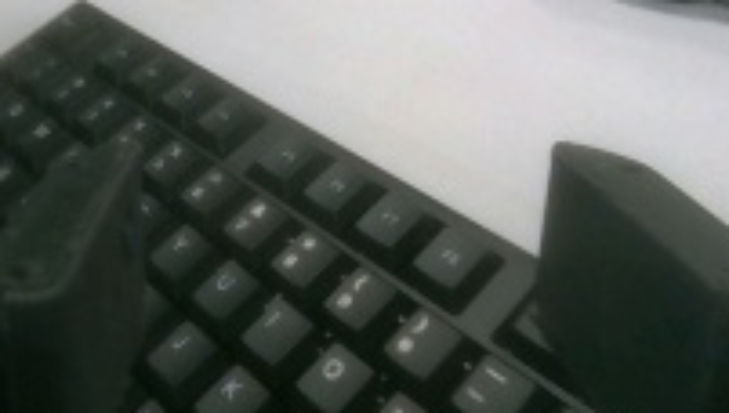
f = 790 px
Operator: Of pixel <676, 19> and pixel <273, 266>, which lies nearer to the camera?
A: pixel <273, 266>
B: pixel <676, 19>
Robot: A: pixel <273, 266>
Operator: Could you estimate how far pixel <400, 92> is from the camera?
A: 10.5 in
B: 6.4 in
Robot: A: 10.5 in
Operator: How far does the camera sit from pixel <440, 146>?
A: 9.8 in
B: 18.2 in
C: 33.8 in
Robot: A: 9.8 in
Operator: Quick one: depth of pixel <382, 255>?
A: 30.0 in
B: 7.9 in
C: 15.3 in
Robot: B: 7.9 in
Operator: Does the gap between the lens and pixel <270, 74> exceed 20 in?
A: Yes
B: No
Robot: B: No
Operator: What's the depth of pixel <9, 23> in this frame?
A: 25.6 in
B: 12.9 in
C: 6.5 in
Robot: B: 12.9 in
